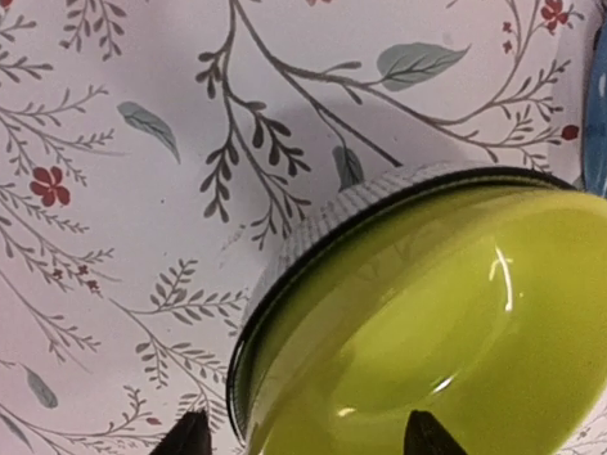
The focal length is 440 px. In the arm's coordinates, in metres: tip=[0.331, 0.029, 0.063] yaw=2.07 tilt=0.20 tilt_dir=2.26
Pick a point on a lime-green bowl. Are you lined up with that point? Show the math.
Lime-green bowl: at (477, 306)
Going straight down, the gripper lands at: (272, 286)
Gap right in the picture ≈ 0.059 m
Gap up in the picture ≈ 0.008 m, ignoring height (the point only appears below the landing spot because of the viewpoint)
Picture right, in the arm's axes = (cos(yaw), sin(yaw)) = (cos(2.07), sin(2.07)) = (-0.479, 0.878)
Picture up, in the arm's axes = (-sin(yaw), cos(yaw)) = (-0.878, -0.479)
Move = gap right * picture right + gap up * picture up = 0.059 * (-0.479, 0.878) + 0.008 * (-0.878, -0.479) = (-0.035, 0.048) m
Goal = tip + move = (0.331, 0.029) + (-0.035, 0.048) = (0.296, 0.077) m
Distance to move = sqrt((-0.035)^2 + 0.048^2) = 0.059 m
Lined up (within 0.02 m)? 0.059 >= 0.02, so no
